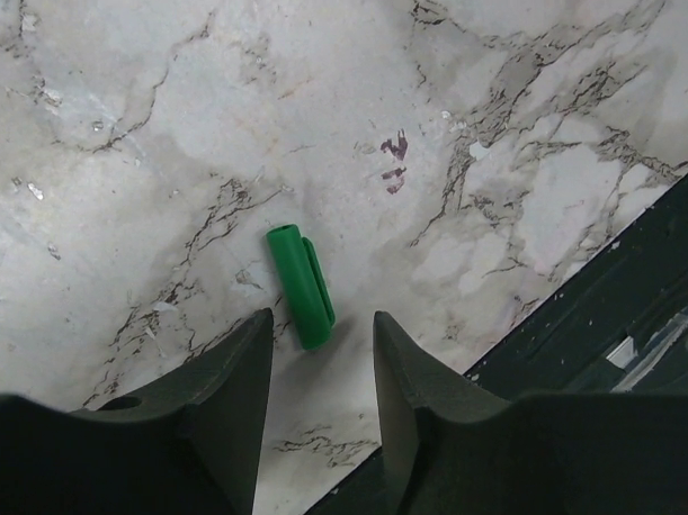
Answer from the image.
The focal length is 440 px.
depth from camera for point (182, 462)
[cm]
Close to 6.2cm.
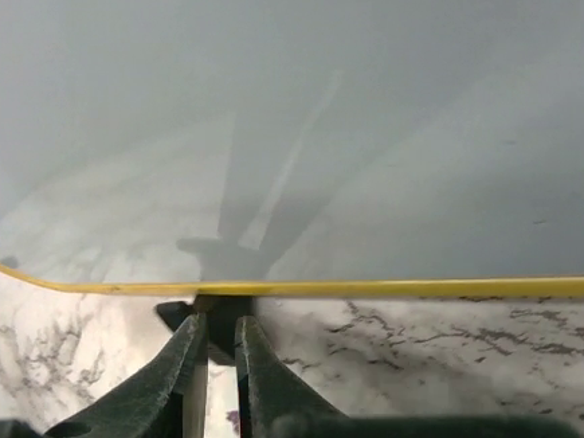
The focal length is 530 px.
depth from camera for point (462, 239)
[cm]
Close to 6.9cm.
